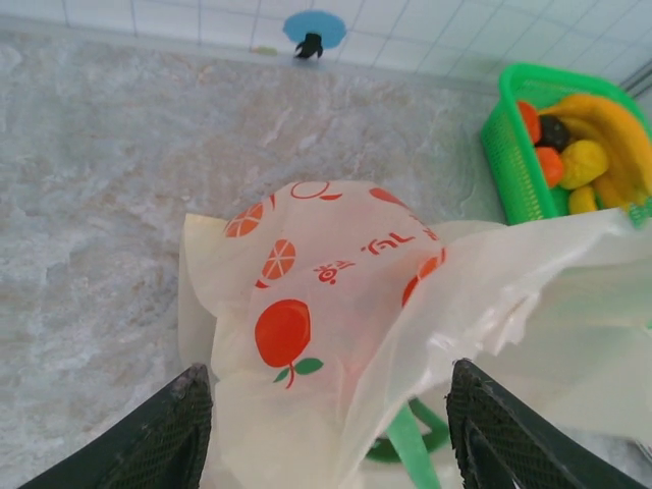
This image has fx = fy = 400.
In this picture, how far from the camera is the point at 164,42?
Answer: 51.0 cm.
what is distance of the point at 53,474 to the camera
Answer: 5.4 cm.
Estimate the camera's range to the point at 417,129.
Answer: 57.8 cm.
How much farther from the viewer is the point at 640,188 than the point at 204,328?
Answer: 15.4 cm.
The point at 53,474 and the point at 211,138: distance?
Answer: 45.3 cm.
